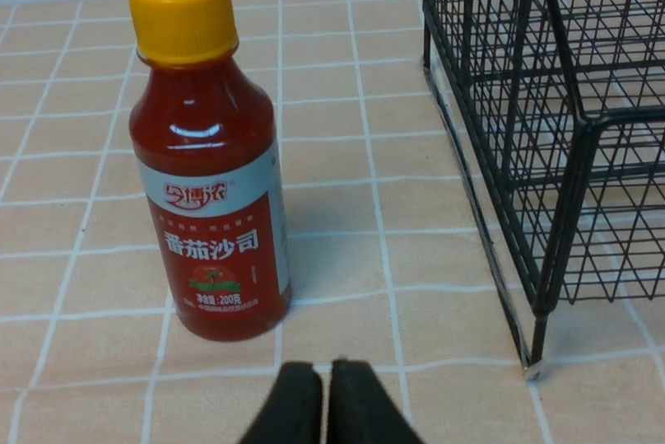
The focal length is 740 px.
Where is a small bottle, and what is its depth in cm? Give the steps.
Position in the image: (202, 115)
Endpoints: (132, 140), (274, 121)
Apparent span = √((274 − 132)² + (140 − 121)²) = 143 px
Real span ≈ 4.9 cm
Depth = focal length × real span / apparent span = 740 × 4.9 / 143 = 25.4 cm
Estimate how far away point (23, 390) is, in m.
0.296
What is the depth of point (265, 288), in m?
0.298
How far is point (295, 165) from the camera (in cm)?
40.0
